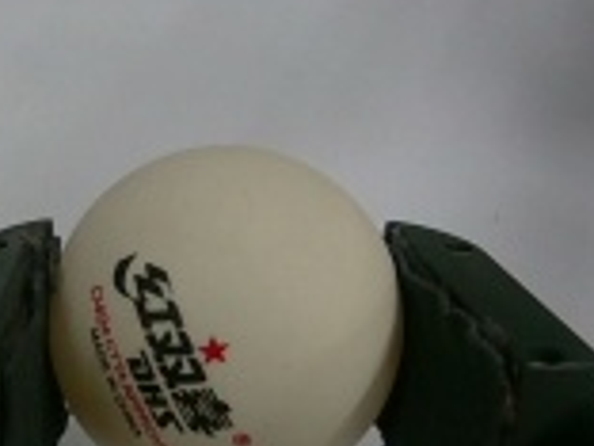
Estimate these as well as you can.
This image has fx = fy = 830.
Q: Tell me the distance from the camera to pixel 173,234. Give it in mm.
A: 68
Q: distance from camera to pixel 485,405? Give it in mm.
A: 74
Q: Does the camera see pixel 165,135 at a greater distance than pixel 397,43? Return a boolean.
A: False
